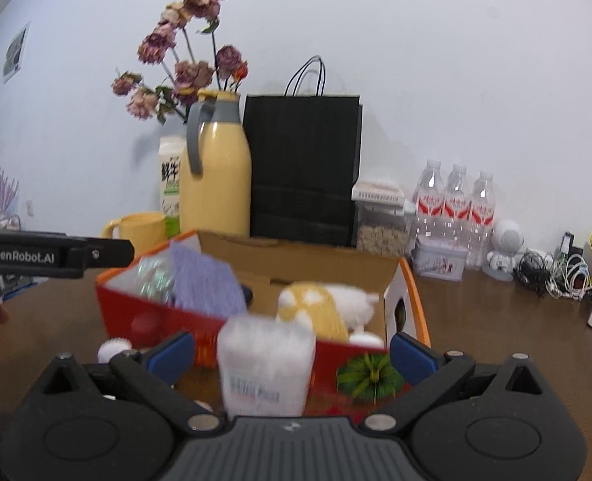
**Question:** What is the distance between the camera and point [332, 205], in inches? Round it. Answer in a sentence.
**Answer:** Relative to the camera, point [332, 205] sits at a depth of 23 in.

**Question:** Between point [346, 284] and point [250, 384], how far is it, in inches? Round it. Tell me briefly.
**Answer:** Straight-line distance, point [250, 384] to point [346, 284]: 11 in.

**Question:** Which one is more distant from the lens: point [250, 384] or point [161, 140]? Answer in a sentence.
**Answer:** Measured from the camera, the farther of point [250, 384] and point [161, 140] is point [161, 140].

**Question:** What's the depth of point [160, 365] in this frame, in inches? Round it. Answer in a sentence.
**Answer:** By my estimate, point [160, 365] is 4 in from the camera.

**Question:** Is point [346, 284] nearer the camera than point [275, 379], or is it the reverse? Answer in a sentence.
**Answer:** From the camera's viewpoint, the closer of point [346, 284] and point [275, 379] is point [275, 379].

